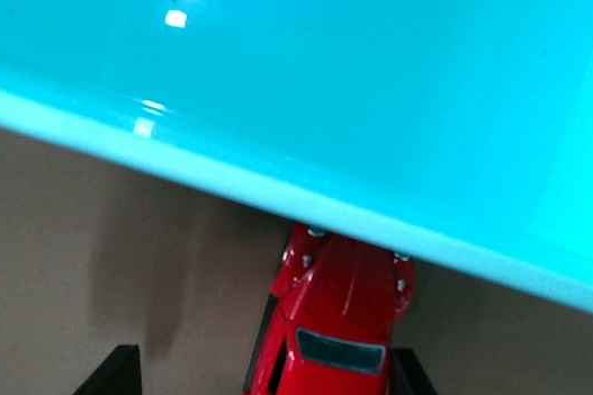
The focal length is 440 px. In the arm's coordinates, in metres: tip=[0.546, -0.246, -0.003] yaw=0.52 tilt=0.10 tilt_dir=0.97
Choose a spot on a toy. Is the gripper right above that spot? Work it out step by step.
Toy: pixel (315, 380)
Going straight down, the gripper lands at: (268, 358)
Error right in the image ≈ 0.013 m
Error up in the image ≈ 0.007 m (measured in the arm's xy plane; from this camera angle, the point appears below the landing spot)
Image right, in the arm's axes = (cos(yaw), sin(yaw)) = (cos(0.52), sin(0.52)) = (0.868, 0.497)
Image up, in the arm's axes = (-sin(yaw), cos(yaw)) = (-0.497, 0.868)
Move = error right · image right + error up · image up = 0.013 · (0.868, 0.497) + 0.007 · (-0.497, 0.868) = (0.008, 0.013) m
New position = tip + move = (0.546, -0.246) + (0.008, 0.013) = (0.554, -0.233) m
Distance to move = √(0.008² + 0.013²) = 0.015 m
Lined up (within 0.02 m)? 0.015 < 0.02, so yes
